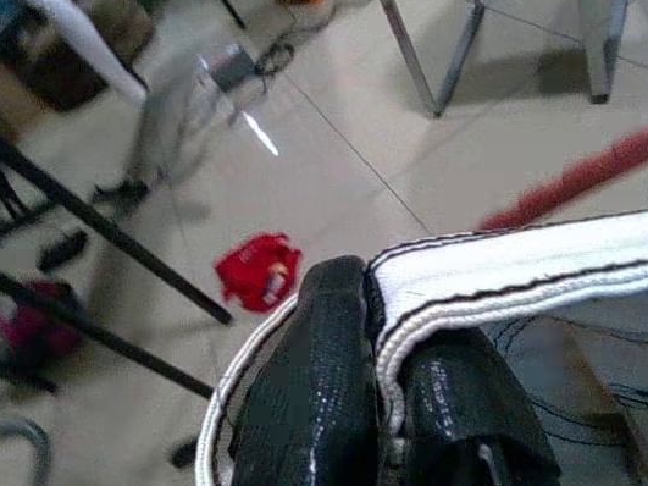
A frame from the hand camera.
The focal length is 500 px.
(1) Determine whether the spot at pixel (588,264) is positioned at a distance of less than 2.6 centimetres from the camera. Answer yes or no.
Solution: No
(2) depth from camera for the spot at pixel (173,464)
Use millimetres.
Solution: 978
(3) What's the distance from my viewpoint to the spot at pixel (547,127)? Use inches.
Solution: 39.8
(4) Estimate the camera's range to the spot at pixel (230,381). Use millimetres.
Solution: 95
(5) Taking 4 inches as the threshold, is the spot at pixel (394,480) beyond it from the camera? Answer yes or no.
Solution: No
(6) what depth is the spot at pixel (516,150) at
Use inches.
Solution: 40.1
